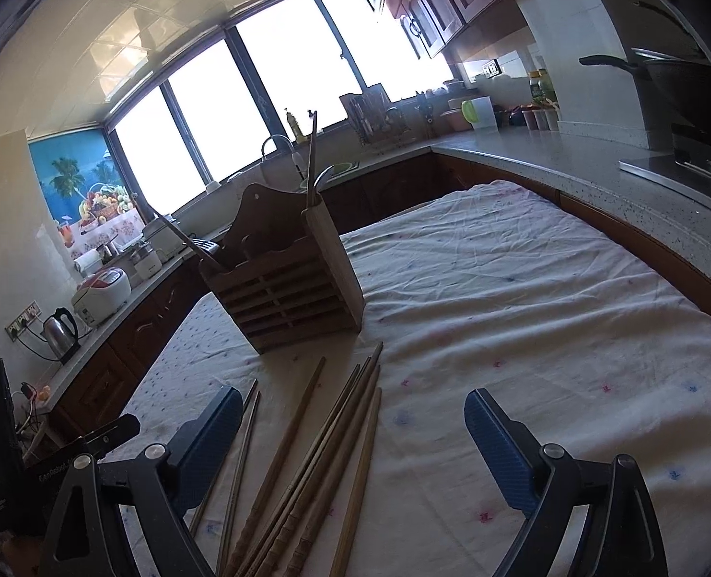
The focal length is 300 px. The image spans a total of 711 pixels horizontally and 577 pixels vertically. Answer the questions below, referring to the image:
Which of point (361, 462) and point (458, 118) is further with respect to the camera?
point (458, 118)

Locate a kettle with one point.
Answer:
(61,335)

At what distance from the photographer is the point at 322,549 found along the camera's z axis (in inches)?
4.94

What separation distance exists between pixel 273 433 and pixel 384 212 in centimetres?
122.8

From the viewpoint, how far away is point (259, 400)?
0.900 ft

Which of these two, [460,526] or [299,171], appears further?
[299,171]

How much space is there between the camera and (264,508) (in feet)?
0.54

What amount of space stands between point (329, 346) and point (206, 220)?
200.8 centimetres

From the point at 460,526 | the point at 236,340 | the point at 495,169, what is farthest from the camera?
the point at 495,169

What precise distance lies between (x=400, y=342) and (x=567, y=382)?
0.15m

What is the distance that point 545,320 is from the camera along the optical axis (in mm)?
214

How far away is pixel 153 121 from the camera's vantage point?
65.88 inches

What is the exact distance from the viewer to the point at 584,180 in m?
0.30

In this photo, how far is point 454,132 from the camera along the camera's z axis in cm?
142.5

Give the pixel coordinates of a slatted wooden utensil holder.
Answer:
(293, 290)

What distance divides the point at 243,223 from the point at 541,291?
1.090 ft

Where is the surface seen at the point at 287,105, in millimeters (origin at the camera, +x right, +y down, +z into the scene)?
(-453, -1263, 1703)

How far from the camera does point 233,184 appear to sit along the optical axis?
1.80m

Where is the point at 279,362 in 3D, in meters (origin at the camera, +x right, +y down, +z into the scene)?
(-0.086, 0.083, 0.319)
